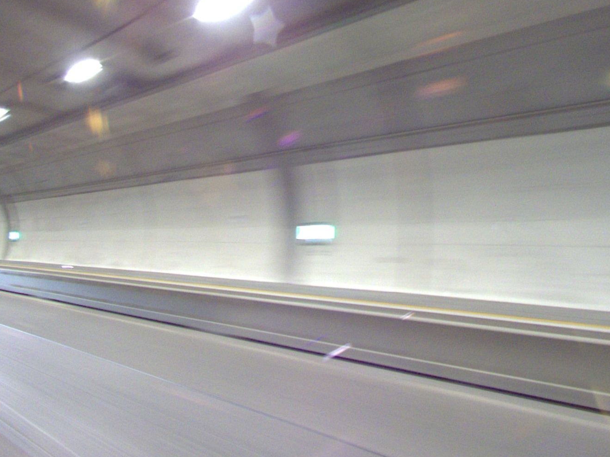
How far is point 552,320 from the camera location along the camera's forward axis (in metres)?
7.30

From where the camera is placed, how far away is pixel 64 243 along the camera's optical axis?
65.3 ft

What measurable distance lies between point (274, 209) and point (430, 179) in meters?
4.34

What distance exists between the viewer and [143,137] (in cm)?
1426

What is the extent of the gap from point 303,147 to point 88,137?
27.5ft

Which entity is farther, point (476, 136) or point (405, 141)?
point (405, 141)

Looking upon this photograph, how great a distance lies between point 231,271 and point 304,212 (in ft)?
9.80

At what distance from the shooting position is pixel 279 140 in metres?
11.5

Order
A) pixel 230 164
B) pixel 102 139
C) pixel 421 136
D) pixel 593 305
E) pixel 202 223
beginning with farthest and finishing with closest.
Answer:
pixel 102 139 > pixel 202 223 > pixel 230 164 > pixel 421 136 > pixel 593 305

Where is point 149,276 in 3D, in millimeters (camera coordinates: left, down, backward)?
(5300, 1588, -15346)

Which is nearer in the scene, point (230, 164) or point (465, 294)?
point (465, 294)

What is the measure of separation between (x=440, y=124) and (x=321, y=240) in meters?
3.87

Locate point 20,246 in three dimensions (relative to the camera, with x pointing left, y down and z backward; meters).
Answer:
(14.65, 0.91, -22.93)

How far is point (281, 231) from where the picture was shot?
12196mm

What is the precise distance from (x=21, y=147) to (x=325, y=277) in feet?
43.4

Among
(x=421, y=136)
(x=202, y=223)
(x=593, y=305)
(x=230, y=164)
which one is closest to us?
(x=593, y=305)

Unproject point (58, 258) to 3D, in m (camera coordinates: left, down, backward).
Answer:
(11.01, 1.31, -20.02)

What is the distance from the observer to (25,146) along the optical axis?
16.6 m

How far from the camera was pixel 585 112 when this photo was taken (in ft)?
25.5

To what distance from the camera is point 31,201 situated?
21.5 metres

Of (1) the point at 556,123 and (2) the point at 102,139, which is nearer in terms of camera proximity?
(1) the point at 556,123

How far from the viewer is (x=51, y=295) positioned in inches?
386

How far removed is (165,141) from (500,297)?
400 inches
